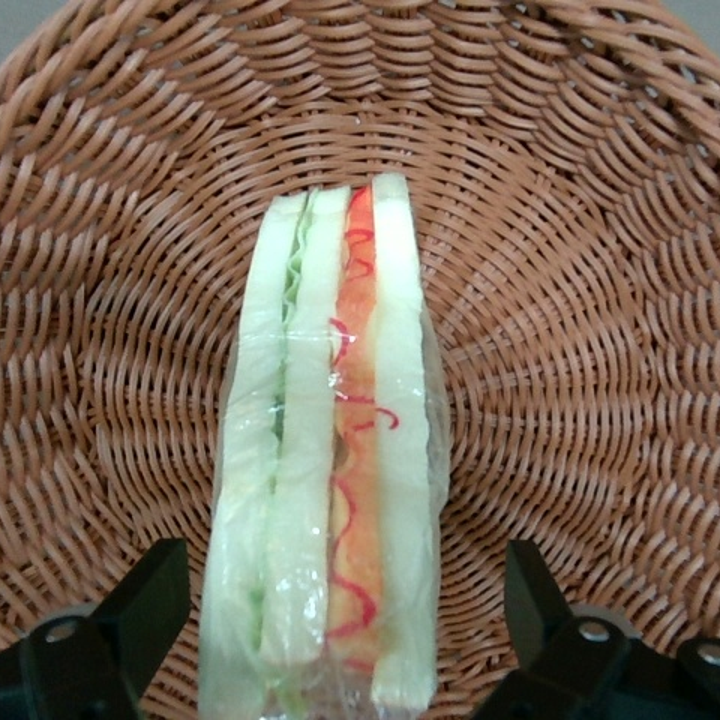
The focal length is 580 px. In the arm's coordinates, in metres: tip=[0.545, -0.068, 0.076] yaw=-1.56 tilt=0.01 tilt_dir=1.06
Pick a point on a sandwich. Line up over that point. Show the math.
Sandwich: pixel (330, 449)
Going straight down, the gripper lands at: (351, 554)
Error right in the picture ~ -0.002 m
Error up in the picture ~ 0.039 m
Picture right, in the arm's axes = (cos(yaw), sin(yaw)) = (cos(-1.56), sin(-1.56)) = (0.011, -1.000)
Picture up, in the arm's axes = (-sin(yaw), cos(yaw)) = (1.000, 0.011)
Move = error right * picture right + error up * picture up = -0.002 * (0.011, -1.000) + 0.039 * (1.000, 0.011) = (0.039, 0.002) m
Goal = tip + move = (0.545, -0.068) + (0.039, 0.002) = (0.584, -0.066) m
Distance to move = sqrt(0.039**2 + 0.002**2) = 0.039 m
Lined up already (within 0.02 m)? 0.039 >= 0.02, so no
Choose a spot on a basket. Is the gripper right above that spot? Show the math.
Basket: pixel (632, 299)
Going straight down, the gripper lands at: (351, 554)
Error right in the picture ~ 0.100 m
Error up in the picture ~ 0.068 m
Picture right, in the arm's axes = (cos(yaw), sin(yaw)) = (cos(-1.56), sin(-1.56)) = (0.011, -1.000)
Picture up, in the arm's axes = (-sin(yaw), cos(yaw)) = (1.000, 0.011)
Move = error right * picture right + error up * picture up = 0.100 * (0.011, -1.000) + 0.068 * (1.000, 0.011) = (0.069, -0.099) m
Goal = tip + move = (0.545, -0.068) + (0.069, -0.099) = (0.614, -0.167) m
Distance to move = sqrt(0.069**2 + (-0.099)**2) = 0.121 m
Lined up (within 0.02 m)? 0.121 >= 0.02, so no
